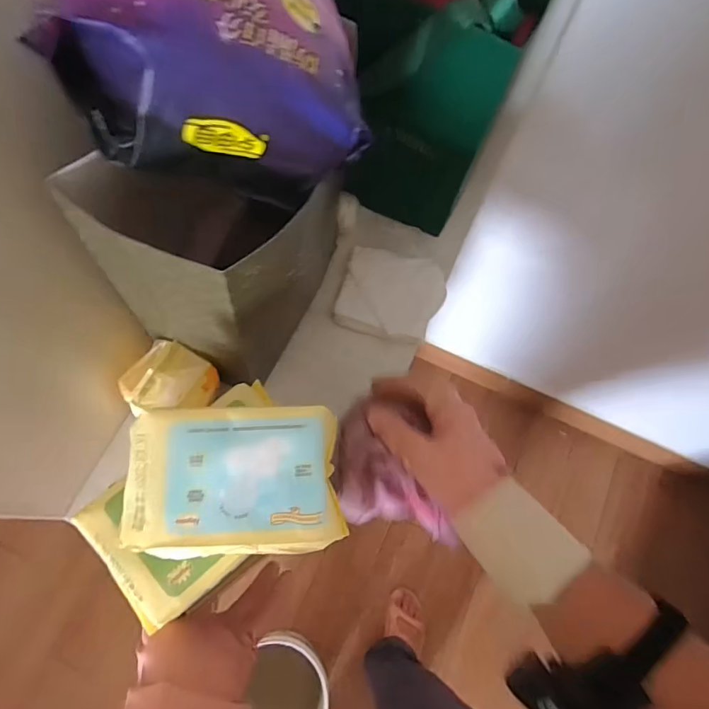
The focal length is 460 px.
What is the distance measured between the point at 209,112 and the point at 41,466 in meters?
0.325

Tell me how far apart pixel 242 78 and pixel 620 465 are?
1267mm

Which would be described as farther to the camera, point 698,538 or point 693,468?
point 698,538

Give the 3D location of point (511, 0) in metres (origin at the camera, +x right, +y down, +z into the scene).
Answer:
(0.112, -0.251, 0.343)

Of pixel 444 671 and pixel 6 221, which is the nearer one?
pixel 6 221

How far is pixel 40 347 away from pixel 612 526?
1.288 meters

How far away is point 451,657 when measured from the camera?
3.330 feet

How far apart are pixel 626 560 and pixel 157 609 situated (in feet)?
4.175

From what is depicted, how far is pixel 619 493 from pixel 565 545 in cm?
103.2

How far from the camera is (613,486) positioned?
1182mm

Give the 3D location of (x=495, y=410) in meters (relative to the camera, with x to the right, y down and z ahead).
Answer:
(0.375, 0.149, 1.237)

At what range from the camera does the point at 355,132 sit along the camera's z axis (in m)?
0.250

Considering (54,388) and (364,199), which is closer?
(54,388)

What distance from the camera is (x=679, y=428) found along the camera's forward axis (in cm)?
139.0

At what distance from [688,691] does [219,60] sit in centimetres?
43.5

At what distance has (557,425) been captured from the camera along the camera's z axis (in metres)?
1.179

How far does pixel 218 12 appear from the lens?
0.681ft

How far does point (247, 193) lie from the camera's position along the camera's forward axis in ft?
0.886

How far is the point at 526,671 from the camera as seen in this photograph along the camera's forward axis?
327 mm

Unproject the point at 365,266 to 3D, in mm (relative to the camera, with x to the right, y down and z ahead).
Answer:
(12, -101, 542)

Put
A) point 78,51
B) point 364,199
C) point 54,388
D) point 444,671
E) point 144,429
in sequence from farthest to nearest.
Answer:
point 444,671 > point 364,199 > point 54,388 > point 144,429 > point 78,51

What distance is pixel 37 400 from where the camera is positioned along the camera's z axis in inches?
14.96

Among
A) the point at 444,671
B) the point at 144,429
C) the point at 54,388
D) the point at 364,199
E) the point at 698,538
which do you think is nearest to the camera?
the point at 144,429
